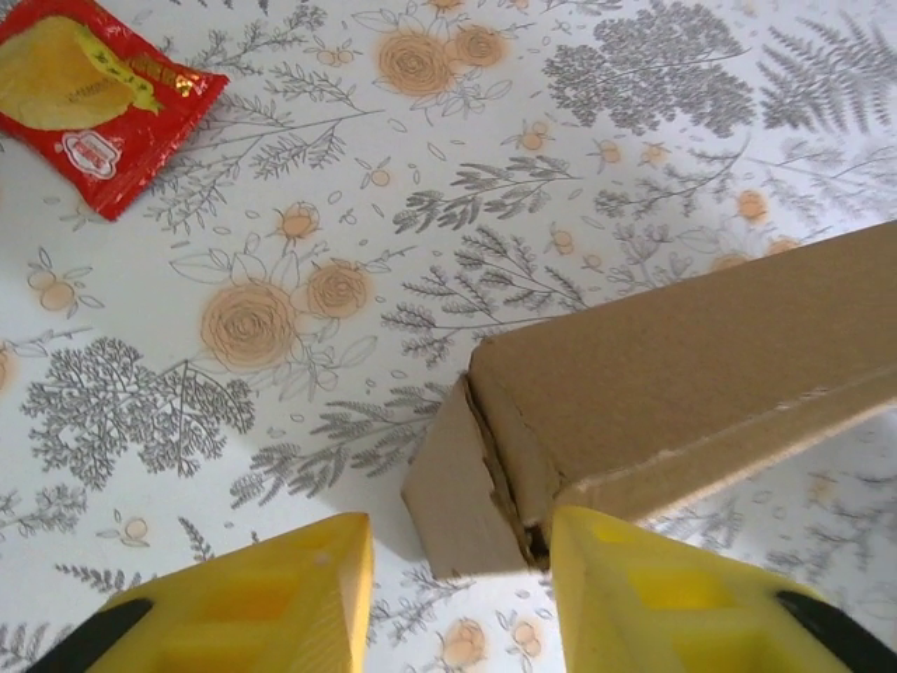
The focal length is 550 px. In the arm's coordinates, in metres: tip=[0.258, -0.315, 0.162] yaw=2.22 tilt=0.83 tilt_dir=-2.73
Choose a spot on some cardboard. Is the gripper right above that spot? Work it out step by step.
Cardboard: pixel (634, 405)
Spot straight below the gripper: (376, 536)
Gap right in the image ≈ 0.036 m
Gap up in the image ≈ 0.024 m
Image right, in the arm's axes = (cos(yaw), sin(yaw)) = (cos(2.22), sin(2.22)) = (-0.605, 0.797)
Image up, in the arm's axes = (-sin(yaw), cos(yaw)) = (-0.797, -0.605)
Move = gap right · image right + gap up · image up = 0.036 · (-0.605, 0.797) + 0.024 · (-0.797, -0.605) = (-0.041, 0.014) m
New position = tip + move = (0.258, -0.315) + (-0.041, 0.014) = (0.217, -0.301) m
Distance to move = √((-0.041)² + 0.014²) = 0.043 m
Lined up (within 0.02 m)? 0.043 ≥ 0.02, so no
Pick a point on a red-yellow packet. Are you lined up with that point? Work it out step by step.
Red-yellow packet: pixel (91, 94)
Spot straight below the gripper: (376, 536)
Gap right in the image ≈ -0.135 m
Gap up in the image ≈ 0.184 m
Image right, in the arm's axes = (cos(yaw), sin(yaw)) = (cos(2.22), sin(2.22)) = (-0.605, 0.797)
Image up, in the arm's axes = (-sin(yaw), cos(yaw)) = (-0.797, -0.605)
Move = gap right · image right + gap up · image up = -0.135 · (-0.605, 0.797) + 0.184 · (-0.797, -0.605) = (-0.065, -0.219) m
New position = tip + move = (0.258, -0.315) + (-0.065, -0.219) = (0.193, -0.534) m
Distance to move = √((-0.065)² + (-0.219)²) = 0.228 m
Lined up (within 0.02 m)? 0.228 ≥ 0.02, so no
